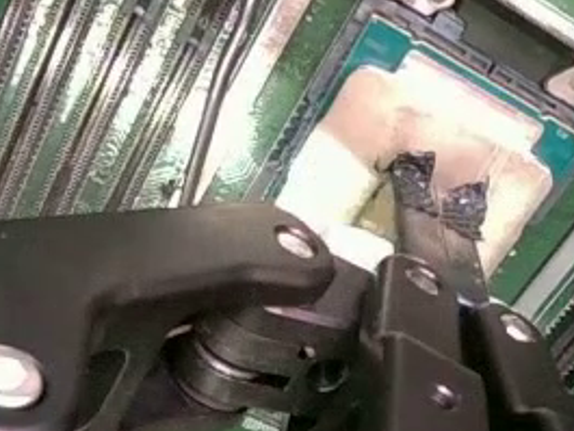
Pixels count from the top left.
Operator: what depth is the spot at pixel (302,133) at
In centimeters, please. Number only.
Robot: 15.7
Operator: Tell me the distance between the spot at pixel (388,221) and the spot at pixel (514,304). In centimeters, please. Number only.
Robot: 3.8
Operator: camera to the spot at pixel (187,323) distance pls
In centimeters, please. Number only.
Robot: 10.9
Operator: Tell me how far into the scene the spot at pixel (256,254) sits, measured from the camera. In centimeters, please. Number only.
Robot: 10.7
